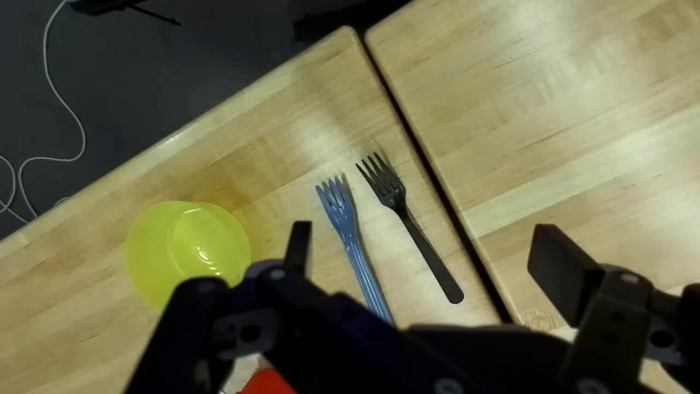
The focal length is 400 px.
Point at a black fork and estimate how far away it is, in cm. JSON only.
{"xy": [385, 182], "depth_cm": 35.7}
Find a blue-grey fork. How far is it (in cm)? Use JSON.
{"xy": [334, 196], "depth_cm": 36.9}
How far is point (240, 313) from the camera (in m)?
0.104
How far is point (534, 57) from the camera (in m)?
0.318
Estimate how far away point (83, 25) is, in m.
1.252
